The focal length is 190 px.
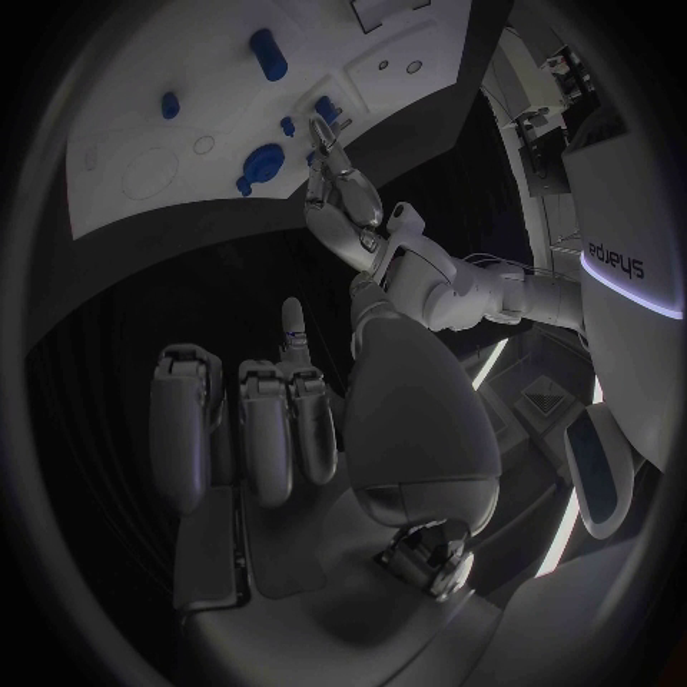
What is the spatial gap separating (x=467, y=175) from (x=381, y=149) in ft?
3.59

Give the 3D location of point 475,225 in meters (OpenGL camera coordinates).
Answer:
(0.926, 0.642, -1.023)

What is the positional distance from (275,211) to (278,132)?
0.24m

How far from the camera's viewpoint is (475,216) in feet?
3.30

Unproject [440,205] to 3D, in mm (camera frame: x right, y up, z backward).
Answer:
(659, 725, -1041)

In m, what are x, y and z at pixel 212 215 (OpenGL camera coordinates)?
(-0.219, 0.176, -0.259)

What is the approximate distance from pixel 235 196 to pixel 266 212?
0.14m

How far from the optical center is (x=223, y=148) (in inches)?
5.93

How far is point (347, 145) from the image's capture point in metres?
0.29

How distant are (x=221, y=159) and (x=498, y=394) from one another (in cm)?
290.7

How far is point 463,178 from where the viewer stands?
3.125 ft

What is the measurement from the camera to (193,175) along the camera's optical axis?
0.504 feet

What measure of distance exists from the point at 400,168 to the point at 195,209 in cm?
60.7

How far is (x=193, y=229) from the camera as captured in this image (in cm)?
25.4

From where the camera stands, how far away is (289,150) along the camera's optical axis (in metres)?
0.23

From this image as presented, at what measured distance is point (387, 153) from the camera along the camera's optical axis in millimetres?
388

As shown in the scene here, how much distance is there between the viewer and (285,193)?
0.35m
